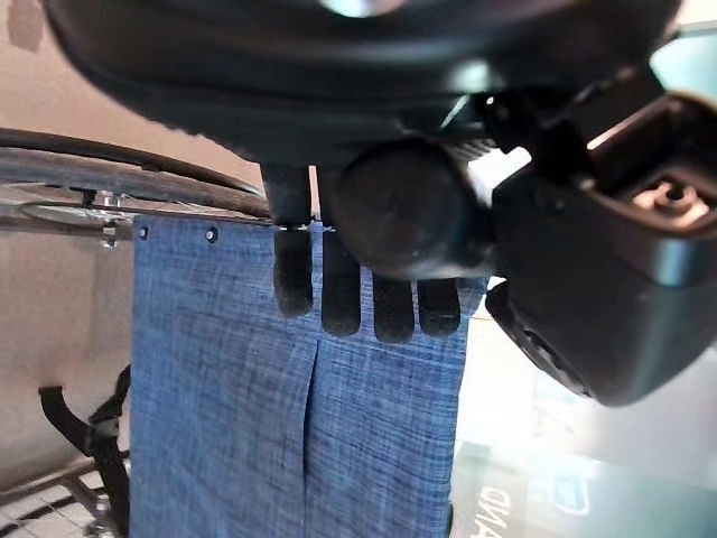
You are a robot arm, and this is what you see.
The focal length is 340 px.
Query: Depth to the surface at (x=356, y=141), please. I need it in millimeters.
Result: 70
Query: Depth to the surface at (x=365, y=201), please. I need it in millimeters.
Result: 77
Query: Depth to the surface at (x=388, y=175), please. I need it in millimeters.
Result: 74
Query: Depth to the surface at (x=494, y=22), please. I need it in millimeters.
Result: 42
